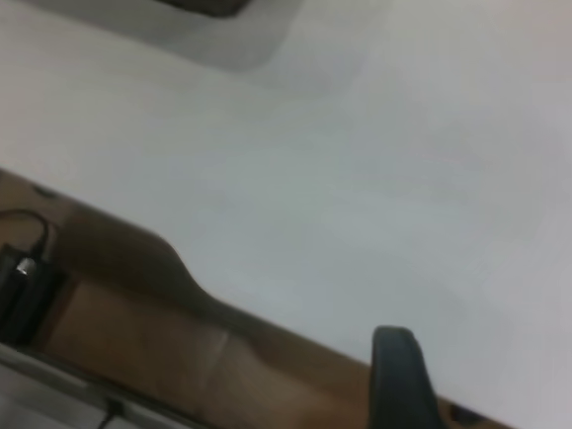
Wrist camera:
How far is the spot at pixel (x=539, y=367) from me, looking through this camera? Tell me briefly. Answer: The z-distance from the camera to the spot at pixel (x=539, y=367) is 15.6in.
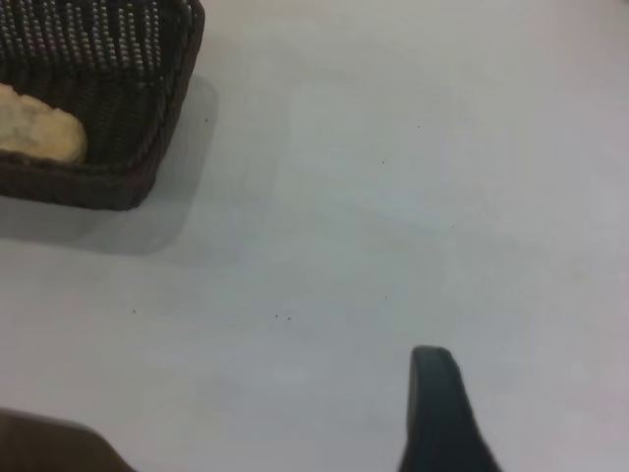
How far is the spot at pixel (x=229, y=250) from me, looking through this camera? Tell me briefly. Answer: The z-distance from the camera to the spot at pixel (x=229, y=250) is 19.4in.
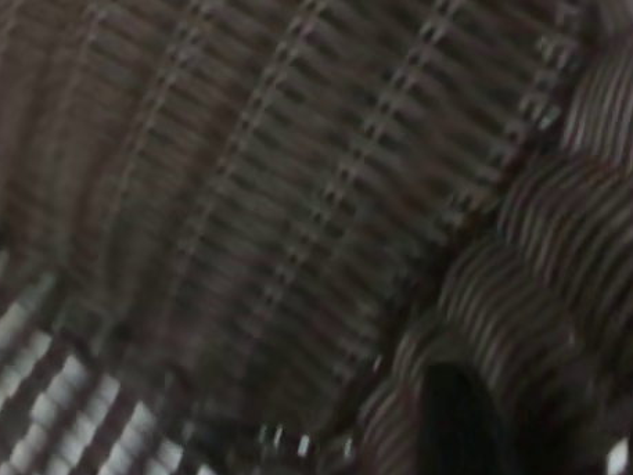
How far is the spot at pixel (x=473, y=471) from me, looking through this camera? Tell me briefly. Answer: The z-distance from the camera to the spot at pixel (x=473, y=471) is 3.8in.
